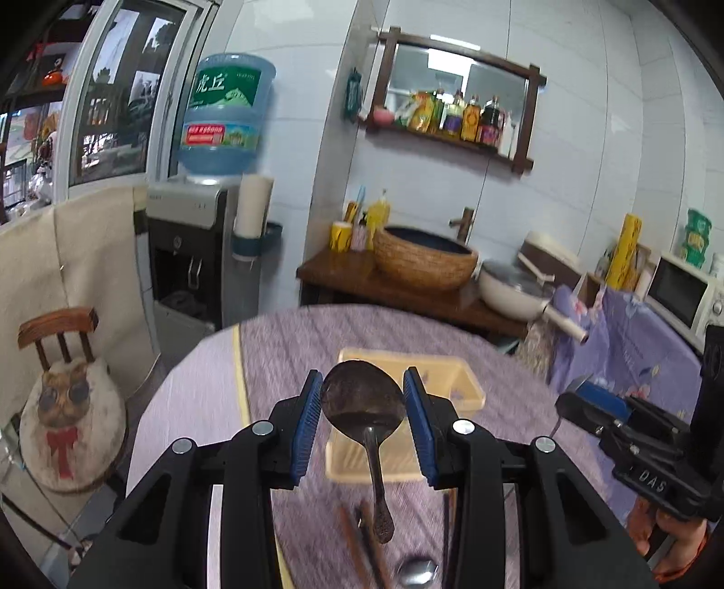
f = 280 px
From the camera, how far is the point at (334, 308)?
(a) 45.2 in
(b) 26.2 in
b
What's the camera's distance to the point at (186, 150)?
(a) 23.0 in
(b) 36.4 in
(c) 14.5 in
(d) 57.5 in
a
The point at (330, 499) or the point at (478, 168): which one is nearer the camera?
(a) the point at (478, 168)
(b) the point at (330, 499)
b
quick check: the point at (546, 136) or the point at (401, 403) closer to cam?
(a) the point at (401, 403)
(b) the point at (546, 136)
a
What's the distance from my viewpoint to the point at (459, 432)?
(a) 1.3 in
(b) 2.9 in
b
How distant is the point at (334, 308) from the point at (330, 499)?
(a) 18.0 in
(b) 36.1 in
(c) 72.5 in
a
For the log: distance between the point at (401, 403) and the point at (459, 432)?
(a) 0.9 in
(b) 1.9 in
b
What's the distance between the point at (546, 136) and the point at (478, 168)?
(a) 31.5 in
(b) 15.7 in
b
